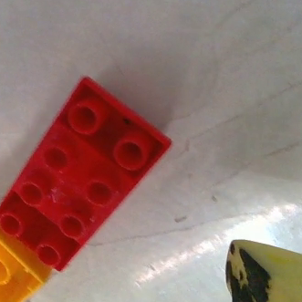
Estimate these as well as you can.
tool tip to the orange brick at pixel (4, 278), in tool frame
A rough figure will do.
Left 4 centimetres, down 4 centimetres and forward 2 centimetres
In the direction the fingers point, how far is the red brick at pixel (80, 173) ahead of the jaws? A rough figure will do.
Roughly 2 centimetres
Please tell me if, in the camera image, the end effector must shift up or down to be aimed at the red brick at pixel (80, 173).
Up
